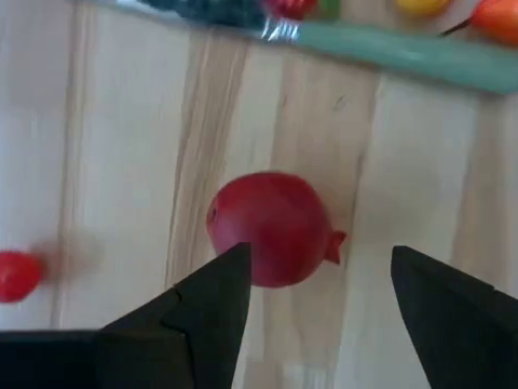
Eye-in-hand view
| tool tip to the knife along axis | 0.059 metres. |
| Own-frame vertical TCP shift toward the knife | Up. |
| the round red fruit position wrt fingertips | 0.017 metres left, 0.003 metres up, 0.016 metres forward. |
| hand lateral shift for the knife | 0.042 metres right. |
